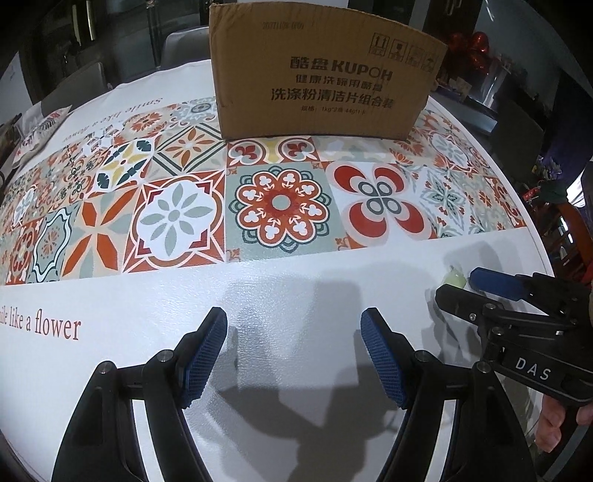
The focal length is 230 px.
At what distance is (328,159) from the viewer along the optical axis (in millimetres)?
216

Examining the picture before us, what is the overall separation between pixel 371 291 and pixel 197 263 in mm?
127

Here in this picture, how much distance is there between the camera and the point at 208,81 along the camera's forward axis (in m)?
0.319

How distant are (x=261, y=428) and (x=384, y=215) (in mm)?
189

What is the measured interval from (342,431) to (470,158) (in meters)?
0.410

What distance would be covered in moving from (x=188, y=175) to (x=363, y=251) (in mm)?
171

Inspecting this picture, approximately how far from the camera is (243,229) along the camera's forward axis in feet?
0.553

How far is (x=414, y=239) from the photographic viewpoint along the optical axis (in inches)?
7.03

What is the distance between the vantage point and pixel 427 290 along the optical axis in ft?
0.517

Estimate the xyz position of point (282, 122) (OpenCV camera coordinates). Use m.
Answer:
(-0.012, -0.135, 0.209)

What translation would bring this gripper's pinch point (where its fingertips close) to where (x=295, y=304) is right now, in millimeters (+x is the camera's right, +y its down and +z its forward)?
(1, 0, 16)

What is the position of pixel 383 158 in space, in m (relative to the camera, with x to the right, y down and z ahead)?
(0.101, -0.106, 0.228)

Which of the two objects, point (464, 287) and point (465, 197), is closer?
point (464, 287)

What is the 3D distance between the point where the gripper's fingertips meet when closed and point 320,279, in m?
0.035

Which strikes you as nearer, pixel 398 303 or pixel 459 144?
pixel 398 303

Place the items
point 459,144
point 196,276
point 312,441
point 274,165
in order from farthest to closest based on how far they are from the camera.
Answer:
point 459,144 → point 274,165 → point 196,276 → point 312,441

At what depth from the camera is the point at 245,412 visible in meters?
0.112

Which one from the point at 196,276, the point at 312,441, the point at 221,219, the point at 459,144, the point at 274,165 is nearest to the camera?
the point at 312,441

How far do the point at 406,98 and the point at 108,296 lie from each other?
0.347 meters

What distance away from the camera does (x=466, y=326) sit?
0.145 meters

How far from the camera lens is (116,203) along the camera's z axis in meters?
0.174

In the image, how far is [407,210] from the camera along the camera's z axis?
19.4cm

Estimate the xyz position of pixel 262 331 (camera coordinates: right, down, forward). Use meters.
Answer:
(-0.020, 0.050, 0.137)

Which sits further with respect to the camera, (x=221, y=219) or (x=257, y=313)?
(x=221, y=219)

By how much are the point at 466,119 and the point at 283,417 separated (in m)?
3.031

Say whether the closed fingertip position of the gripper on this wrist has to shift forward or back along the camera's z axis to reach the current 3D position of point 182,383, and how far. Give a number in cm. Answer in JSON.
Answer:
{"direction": "back", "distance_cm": 7.1}

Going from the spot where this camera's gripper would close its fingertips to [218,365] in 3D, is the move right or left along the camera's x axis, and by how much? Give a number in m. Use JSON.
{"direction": "left", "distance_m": 0.047}
